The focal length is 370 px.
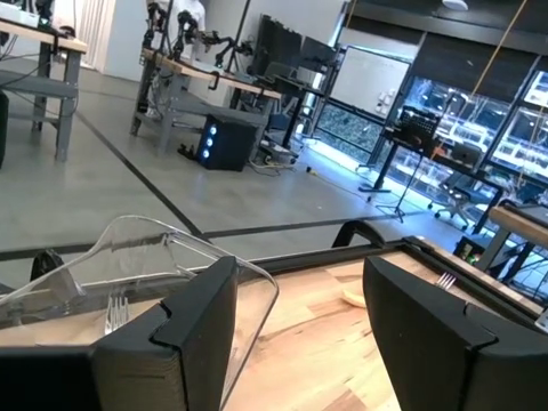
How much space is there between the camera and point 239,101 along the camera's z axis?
140.90 inches

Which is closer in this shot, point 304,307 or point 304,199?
point 304,307

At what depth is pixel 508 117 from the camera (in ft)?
12.431

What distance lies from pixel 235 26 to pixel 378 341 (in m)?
3.844

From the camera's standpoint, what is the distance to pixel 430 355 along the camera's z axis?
0.072 metres

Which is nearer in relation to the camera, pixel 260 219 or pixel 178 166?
pixel 260 219

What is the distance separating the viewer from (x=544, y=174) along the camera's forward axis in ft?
11.976

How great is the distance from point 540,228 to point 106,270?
6.353 ft

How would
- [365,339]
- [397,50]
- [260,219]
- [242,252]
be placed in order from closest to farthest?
[365,339], [242,252], [260,219], [397,50]

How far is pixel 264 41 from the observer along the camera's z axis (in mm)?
3441

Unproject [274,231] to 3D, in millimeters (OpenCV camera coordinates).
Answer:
(3, 174, 2497)

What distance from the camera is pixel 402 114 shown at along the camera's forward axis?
3.631 m

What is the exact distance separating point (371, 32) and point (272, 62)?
197.0 cm

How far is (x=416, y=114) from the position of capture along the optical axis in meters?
3.548

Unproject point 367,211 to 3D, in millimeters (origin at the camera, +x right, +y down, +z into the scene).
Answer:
(886, 61, 3547)

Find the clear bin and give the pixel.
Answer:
[144,247]

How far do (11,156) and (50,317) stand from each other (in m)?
2.467

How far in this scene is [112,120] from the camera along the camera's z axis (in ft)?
12.052
